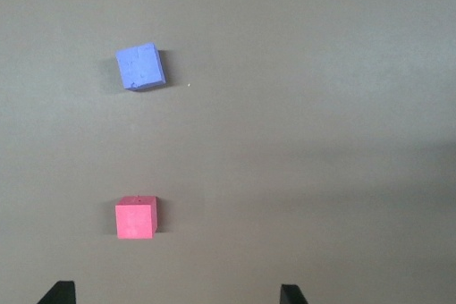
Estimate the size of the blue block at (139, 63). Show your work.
True size ≈ 6.4 cm
Edge pixels: (135, 47), (145, 87)
Size in the image = √((145 - 135)² + (87 - 47)²) = 41 px
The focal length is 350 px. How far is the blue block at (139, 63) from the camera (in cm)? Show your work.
Depth = focal length × true size / size in the image = 350 × 6.4 / 41 = 54.6 cm
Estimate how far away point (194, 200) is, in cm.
63.3
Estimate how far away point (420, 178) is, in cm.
62.1
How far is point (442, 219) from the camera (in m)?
0.63
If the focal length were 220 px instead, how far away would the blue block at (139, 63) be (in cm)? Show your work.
Depth = focal length × true size / size in the image = 220 × 6.4 / 41 = 34.3 cm
